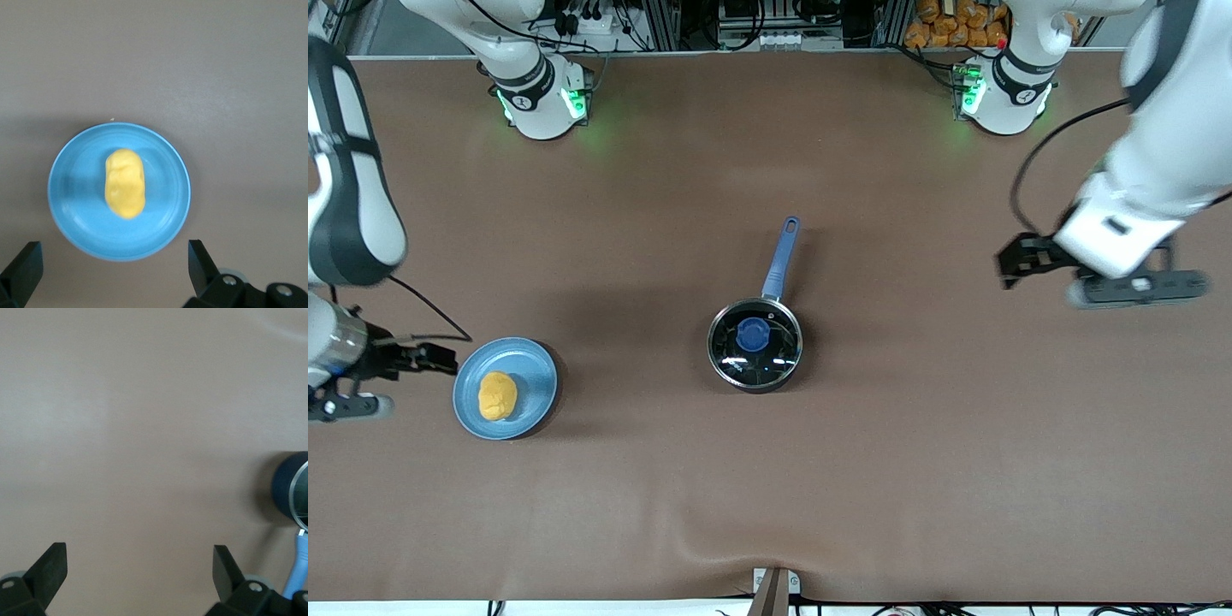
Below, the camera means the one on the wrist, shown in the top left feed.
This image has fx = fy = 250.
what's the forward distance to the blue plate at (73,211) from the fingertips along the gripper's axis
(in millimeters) Something like 198 mm.
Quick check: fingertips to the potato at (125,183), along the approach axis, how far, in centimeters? I'd say 15.4 cm.
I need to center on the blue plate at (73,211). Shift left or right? Left, that's it.
